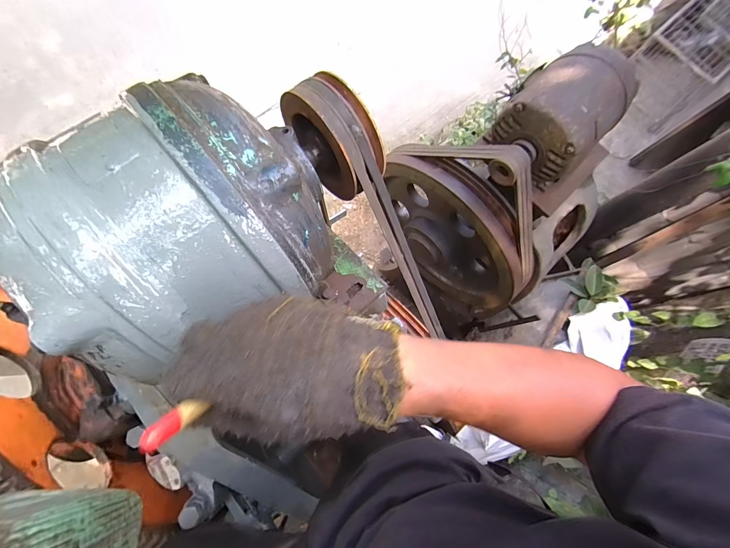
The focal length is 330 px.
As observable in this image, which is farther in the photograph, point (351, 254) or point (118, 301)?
point (351, 254)

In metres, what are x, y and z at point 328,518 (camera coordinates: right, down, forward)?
(-0.050, 0.333, 0.446)

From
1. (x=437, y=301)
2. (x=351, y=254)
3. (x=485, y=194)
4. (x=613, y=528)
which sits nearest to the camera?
(x=613, y=528)

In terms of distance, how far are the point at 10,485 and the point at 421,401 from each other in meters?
0.620

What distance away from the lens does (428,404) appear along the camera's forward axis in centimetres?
21.4

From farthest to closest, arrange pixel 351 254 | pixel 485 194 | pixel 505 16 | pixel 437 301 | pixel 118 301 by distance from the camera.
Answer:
pixel 437 301 → pixel 505 16 → pixel 485 194 → pixel 351 254 → pixel 118 301

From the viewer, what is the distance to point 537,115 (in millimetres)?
736

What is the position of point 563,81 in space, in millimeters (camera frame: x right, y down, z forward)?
(447, -433, 737)

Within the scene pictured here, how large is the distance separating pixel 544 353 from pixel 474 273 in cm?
110.7

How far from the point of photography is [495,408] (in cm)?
23.2

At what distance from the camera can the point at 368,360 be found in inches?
7.87

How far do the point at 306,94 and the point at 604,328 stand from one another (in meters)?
1.706

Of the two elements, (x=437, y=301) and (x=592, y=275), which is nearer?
(x=592, y=275)

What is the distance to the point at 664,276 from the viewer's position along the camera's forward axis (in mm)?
1774

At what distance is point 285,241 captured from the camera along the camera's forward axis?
0.962ft

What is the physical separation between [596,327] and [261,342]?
1774 mm

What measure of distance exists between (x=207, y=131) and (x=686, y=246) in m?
2.021

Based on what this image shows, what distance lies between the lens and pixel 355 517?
40.1cm

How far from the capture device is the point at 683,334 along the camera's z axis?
4.633ft

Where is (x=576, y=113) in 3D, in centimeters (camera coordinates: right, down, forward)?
(46.9, -35.7, 72.8)

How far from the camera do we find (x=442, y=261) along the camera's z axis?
1.265 meters

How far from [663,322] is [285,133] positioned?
165.7 cm

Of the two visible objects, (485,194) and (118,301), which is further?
(485,194)
